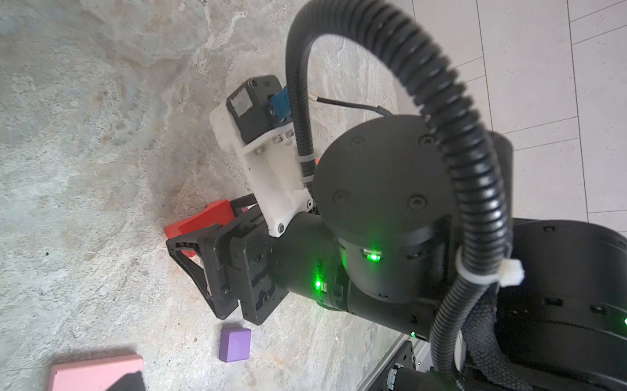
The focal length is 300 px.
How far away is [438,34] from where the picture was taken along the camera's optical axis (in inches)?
29.41

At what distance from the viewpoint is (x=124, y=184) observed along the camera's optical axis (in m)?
0.243

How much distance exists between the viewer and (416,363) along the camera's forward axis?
0.647 metres

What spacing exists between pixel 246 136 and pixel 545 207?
0.705 metres

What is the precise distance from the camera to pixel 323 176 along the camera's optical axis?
12.4 cm

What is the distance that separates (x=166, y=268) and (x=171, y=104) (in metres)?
0.151

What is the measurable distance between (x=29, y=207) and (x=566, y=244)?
1.055 feet

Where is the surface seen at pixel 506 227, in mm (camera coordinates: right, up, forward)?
(51, -9, 84)

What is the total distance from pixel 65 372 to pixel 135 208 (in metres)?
0.125

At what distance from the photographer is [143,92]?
0.878 ft

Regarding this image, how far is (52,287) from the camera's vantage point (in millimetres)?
194

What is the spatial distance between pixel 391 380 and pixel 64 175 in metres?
0.571

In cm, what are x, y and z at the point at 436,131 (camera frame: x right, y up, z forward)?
(2.9, 1.4, 7.7)

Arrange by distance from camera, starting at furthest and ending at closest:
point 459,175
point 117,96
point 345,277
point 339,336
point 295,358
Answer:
1. point 339,336
2. point 295,358
3. point 117,96
4. point 345,277
5. point 459,175

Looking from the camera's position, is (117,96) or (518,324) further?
(117,96)

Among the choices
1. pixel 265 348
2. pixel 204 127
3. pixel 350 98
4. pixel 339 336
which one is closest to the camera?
pixel 204 127

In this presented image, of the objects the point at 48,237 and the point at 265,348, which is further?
the point at 265,348

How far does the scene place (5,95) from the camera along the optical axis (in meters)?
0.190

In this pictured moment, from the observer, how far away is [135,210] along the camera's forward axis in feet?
0.808

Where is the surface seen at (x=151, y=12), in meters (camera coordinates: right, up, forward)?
(-0.160, 0.166, 0.285)

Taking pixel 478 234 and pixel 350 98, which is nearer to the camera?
pixel 478 234

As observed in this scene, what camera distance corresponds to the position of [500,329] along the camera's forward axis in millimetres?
142

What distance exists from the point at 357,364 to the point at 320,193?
462mm
